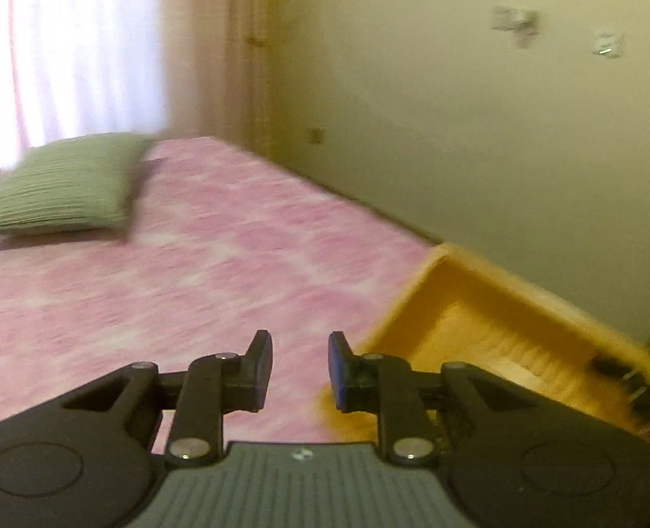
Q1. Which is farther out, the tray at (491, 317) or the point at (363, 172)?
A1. point at (363, 172)

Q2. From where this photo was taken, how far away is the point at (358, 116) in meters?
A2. 1.70

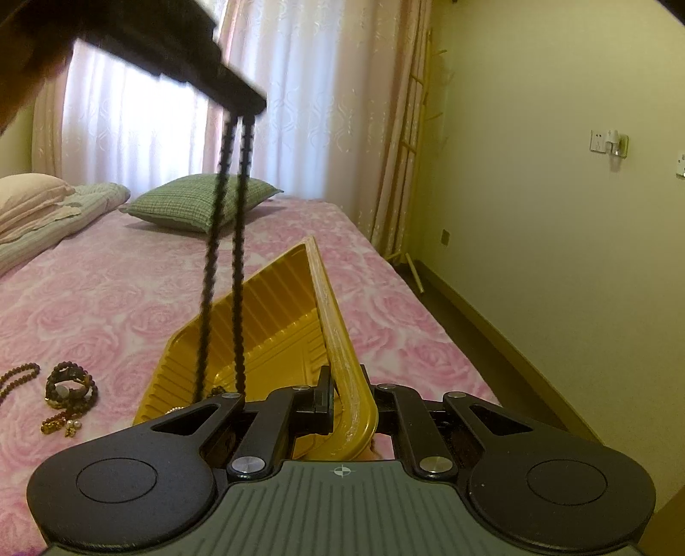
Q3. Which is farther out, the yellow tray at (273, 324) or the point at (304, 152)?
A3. point at (304, 152)

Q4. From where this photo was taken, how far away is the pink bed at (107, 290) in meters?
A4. 0.48

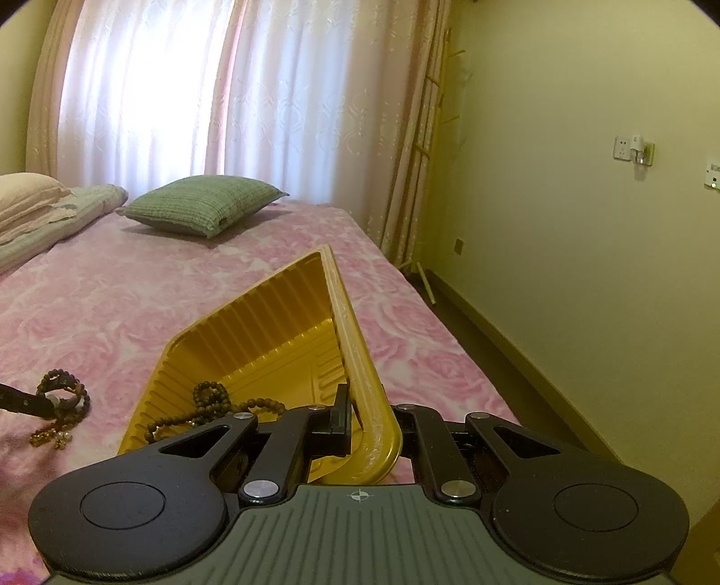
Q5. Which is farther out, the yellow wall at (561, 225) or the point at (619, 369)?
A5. yellow wall at (561, 225)

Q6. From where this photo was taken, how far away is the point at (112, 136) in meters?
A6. 1.36

